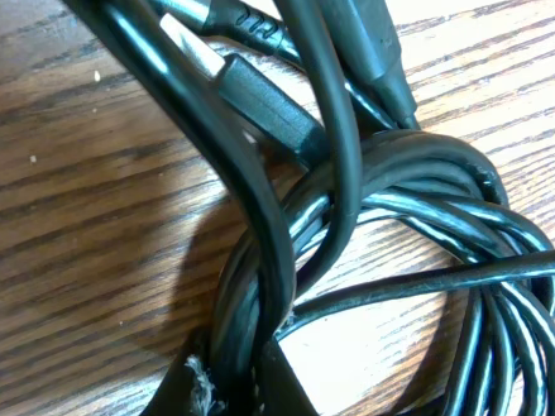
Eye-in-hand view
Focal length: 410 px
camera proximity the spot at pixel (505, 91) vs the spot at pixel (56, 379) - the spot at pixel (56, 379)
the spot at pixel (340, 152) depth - 7.3 centimetres
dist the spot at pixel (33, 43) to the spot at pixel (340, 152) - 5.7 centimetres
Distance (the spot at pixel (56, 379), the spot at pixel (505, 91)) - 12.8 centimetres
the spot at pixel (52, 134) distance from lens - 7.3 centimetres
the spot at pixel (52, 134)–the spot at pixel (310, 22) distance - 5.0 centimetres
